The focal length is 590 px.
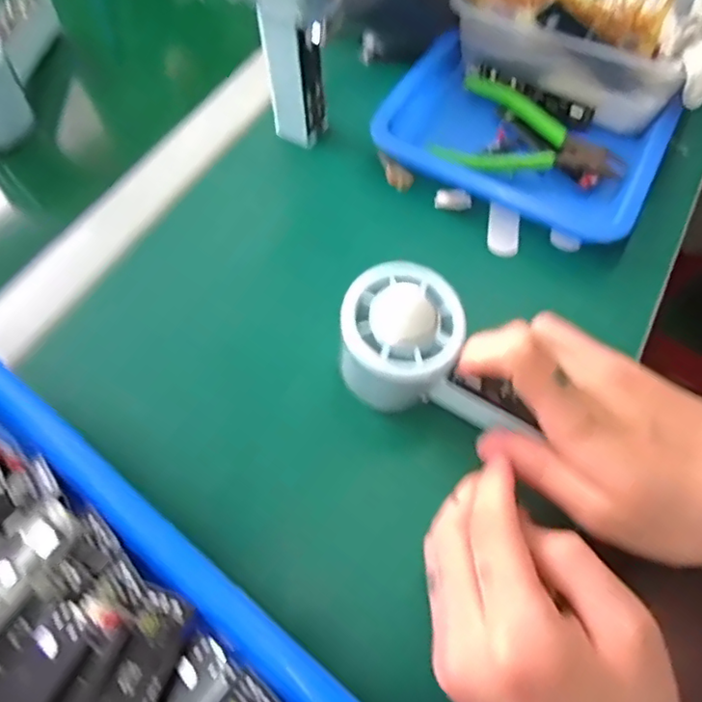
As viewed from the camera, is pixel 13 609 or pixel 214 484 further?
pixel 214 484

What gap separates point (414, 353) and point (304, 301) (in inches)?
5.52

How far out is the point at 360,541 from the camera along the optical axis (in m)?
0.307

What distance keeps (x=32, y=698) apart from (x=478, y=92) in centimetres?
41.4

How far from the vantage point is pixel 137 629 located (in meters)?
0.233

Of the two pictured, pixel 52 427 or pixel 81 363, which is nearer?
pixel 52 427

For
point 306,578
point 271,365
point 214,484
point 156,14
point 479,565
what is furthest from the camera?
point 156,14

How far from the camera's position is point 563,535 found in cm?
23.1

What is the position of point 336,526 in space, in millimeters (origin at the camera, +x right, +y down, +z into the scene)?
(-8, 90, 312)

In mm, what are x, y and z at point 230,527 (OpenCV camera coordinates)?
(-61, 89, 306)

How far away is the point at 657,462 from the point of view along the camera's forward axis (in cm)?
23.5

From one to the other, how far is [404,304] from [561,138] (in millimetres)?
196

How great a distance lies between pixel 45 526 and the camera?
0.249 meters

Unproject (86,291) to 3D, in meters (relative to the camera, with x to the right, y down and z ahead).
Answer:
(-0.156, -0.036, 0.346)

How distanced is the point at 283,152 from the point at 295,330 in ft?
0.408

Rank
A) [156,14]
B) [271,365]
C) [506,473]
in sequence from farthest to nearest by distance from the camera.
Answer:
[156,14] > [271,365] > [506,473]

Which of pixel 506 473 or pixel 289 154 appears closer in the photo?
pixel 506 473

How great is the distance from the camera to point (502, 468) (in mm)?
254

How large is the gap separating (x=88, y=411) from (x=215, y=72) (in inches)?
25.70

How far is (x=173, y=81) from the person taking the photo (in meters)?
0.794

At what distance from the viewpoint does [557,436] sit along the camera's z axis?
0.247 m

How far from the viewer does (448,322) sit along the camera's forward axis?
0.896 ft

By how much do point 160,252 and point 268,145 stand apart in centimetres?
10.4
